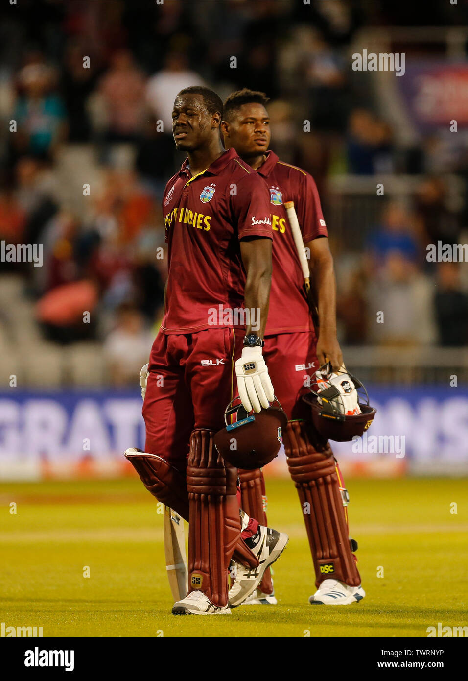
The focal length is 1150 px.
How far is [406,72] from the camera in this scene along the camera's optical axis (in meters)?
19.7

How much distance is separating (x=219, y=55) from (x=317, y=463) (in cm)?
1389

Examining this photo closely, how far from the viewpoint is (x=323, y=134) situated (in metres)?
17.9

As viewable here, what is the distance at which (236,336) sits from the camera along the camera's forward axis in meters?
5.98

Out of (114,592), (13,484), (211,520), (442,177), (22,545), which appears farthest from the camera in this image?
(442,177)

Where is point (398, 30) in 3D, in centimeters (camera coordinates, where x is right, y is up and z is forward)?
(287, 542, 2012)

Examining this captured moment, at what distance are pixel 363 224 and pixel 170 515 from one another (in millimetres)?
11394

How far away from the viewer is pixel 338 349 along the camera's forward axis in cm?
667

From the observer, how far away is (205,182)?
6.05 m

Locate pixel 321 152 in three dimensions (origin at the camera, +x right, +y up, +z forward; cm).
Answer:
(133, 285, 1747)

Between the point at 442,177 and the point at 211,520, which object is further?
the point at 442,177

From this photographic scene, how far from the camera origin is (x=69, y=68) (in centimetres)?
1838

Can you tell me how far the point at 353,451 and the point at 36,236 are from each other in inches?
209

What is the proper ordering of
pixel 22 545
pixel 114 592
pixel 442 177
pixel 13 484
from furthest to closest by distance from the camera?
1. pixel 442 177
2. pixel 13 484
3. pixel 22 545
4. pixel 114 592

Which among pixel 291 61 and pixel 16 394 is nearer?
pixel 16 394

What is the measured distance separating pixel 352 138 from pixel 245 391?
13080 millimetres

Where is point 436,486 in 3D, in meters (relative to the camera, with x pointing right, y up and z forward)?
(2.53, -1.83, 14.41)

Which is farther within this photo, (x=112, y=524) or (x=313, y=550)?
(x=112, y=524)

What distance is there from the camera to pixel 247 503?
22.8 ft

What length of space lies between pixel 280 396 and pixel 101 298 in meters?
9.55

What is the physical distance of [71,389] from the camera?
15.2 m

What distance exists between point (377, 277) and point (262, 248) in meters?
10.4

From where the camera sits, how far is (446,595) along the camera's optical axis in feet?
21.8
